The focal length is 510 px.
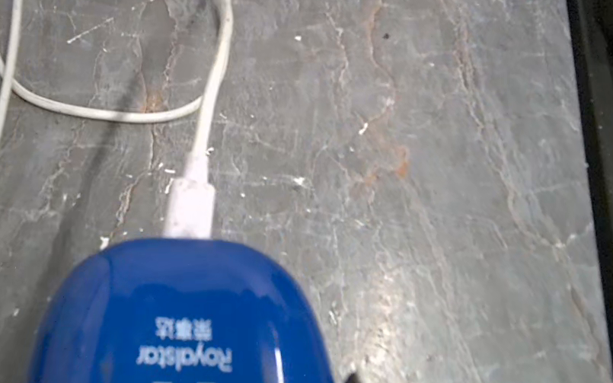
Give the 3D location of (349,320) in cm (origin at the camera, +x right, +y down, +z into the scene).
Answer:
(1.1, 3.9, 18.3)

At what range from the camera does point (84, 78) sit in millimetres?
188

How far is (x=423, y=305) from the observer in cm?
19.5

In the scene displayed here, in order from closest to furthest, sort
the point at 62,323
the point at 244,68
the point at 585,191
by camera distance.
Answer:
the point at 62,323
the point at 244,68
the point at 585,191

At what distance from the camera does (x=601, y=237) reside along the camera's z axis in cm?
23.8

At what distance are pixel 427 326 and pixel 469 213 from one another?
0.159 feet

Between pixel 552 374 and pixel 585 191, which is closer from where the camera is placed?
pixel 552 374

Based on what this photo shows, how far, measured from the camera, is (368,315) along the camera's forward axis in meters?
0.187

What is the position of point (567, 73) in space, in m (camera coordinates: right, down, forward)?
(0.116, -0.054, 0.272)

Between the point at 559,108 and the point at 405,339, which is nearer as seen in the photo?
the point at 405,339

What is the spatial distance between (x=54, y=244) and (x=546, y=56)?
0.778 feet

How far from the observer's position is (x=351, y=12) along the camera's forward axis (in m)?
0.249

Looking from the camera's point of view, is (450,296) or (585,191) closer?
(450,296)

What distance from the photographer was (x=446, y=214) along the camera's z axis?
215 millimetres

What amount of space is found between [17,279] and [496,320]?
6.36 inches

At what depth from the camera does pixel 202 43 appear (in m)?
0.215

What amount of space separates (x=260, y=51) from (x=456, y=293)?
4.53 inches

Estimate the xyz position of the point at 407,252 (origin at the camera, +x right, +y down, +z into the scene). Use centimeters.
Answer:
(3.3, 1.9, 20.2)

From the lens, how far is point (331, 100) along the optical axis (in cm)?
22.2

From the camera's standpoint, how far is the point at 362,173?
0.692ft

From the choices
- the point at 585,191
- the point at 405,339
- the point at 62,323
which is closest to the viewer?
the point at 62,323

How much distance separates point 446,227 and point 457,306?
28 mm

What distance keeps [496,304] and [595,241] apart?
54mm
